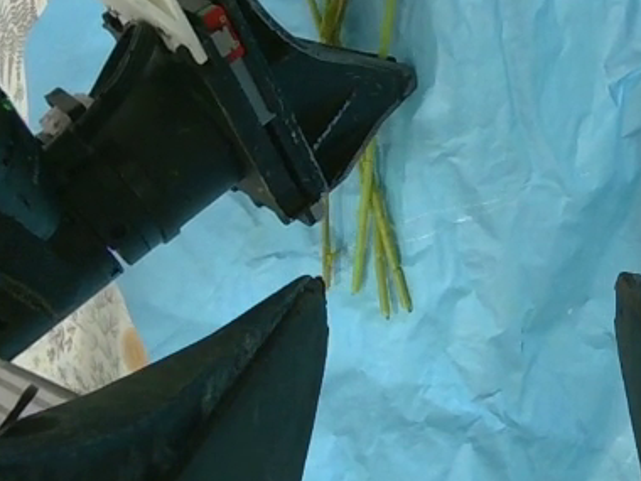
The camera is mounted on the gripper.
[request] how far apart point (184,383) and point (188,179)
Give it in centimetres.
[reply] Approx. 18.9 centimetres.
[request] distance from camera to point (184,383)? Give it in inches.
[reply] Approx. 3.7 inches.
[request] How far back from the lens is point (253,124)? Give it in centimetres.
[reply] Approx. 27.2 centimetres.
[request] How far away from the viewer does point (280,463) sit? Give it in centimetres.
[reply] Approx. 11.9 centimetres.
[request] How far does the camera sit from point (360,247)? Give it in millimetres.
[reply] Approx. 394 millimetres.
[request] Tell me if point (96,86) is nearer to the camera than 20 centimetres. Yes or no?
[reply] No.
